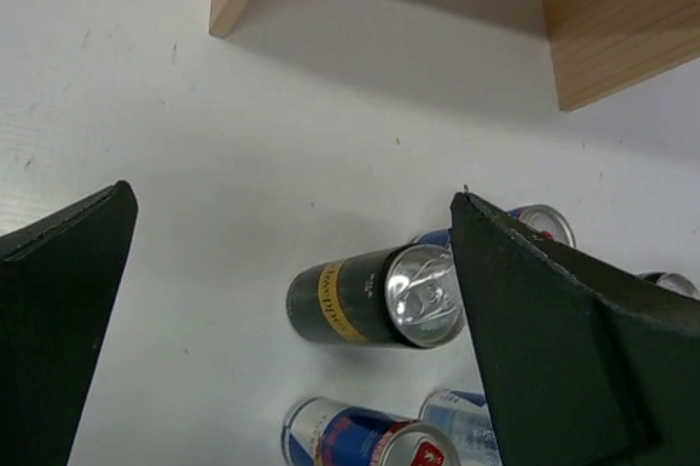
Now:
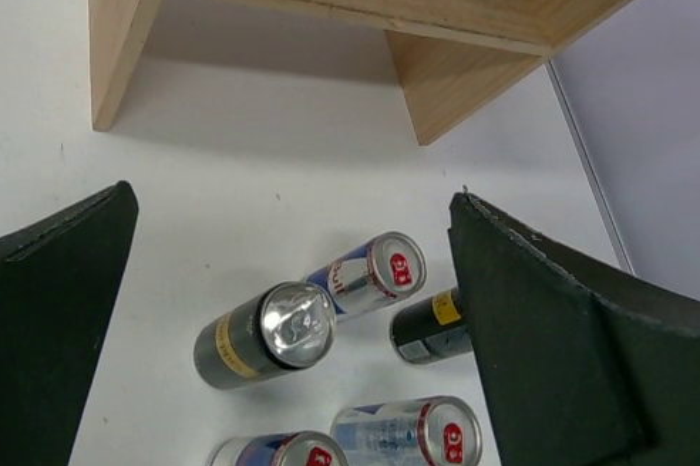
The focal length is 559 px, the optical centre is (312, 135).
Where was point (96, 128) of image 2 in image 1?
[212, 32]
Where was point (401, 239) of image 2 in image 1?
[551, 215]
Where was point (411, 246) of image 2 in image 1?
[562, 225]
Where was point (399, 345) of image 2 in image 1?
hidden
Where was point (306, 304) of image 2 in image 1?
[439, 273]
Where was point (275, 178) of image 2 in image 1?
[397, 120]
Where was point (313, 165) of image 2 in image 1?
[441, 113]
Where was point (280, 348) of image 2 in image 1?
[403, 319]
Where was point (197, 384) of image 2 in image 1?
[285, 330]
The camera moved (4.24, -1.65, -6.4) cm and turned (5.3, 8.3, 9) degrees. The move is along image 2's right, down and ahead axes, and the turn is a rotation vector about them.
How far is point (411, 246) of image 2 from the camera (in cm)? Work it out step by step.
In image 1: (562, 225)
Lens distortion: small
With the camera's turn undone = (562, 225) rotated by (-5.3, -8.3, -9) degrees = (488, 240)
Disparity in x = 488 − 411 = 77 px
Pixels from centre = 488 − 312 = 176 px
Depth = (focal length × move right − pixels from centre × move ahead) ÷ disparity = (559 × 4.24 − 176 × (-6.4)) ÷ 77 = (2370.16 − (-1126.4)) ÷ 77 = 3496.56 ÷ 77 = 45.4 cm
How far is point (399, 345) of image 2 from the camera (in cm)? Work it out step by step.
In image 1: hidden, so can't triangulate
Depth by eye ≈ 54.3 cm
